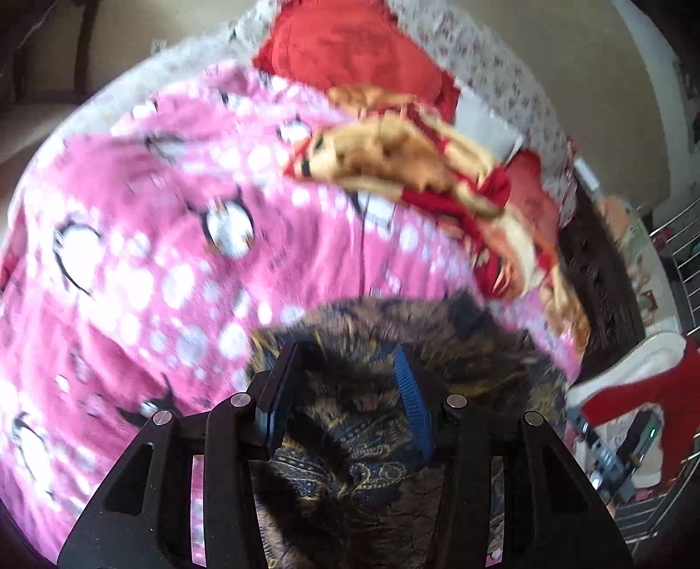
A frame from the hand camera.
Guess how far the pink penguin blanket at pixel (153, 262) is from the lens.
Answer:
About 13.2 centimeters
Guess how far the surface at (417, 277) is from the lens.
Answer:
About 22.6 centimeters
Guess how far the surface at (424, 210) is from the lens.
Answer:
About 23.7 centimeters
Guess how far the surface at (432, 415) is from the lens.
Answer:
About 7.3 centimeters
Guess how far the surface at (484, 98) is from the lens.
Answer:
About 53.7 centimeters
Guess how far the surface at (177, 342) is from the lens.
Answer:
About 13.3 centimeters
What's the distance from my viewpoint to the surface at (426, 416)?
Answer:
About 7.3 centimeters
